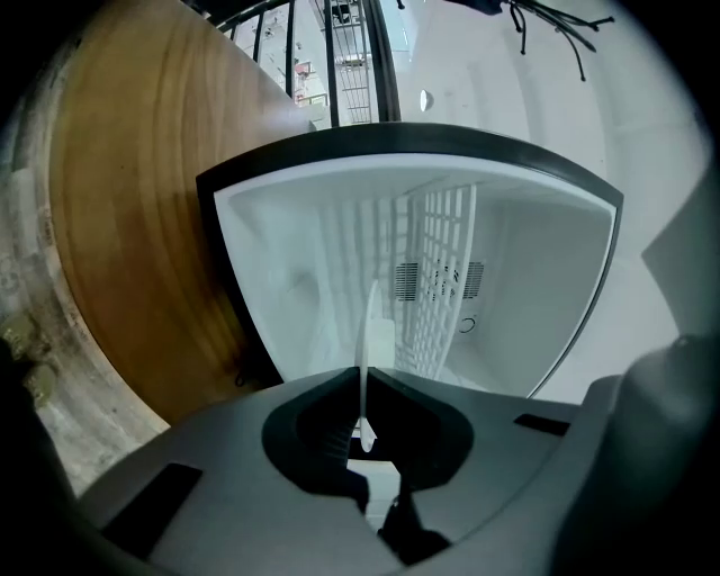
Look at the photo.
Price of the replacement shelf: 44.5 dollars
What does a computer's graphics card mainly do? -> It processes and renders the images shown on a display.
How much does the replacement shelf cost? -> 44.5 dollars
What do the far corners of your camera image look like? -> Dark, nearly black
Who's farther from the camera here, the open fridge near column 416, row 260 or the point at column 230, row 189? -> open fridge near column 416, row 260
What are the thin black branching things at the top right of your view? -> Black cables or wires
Distance between the open fridge near column 416, row 260 and the point at column 230, row 189 please
(Unit: millimeters) Leave out the unit. -> 307
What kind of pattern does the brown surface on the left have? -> It has a streaky wood grain pattern.
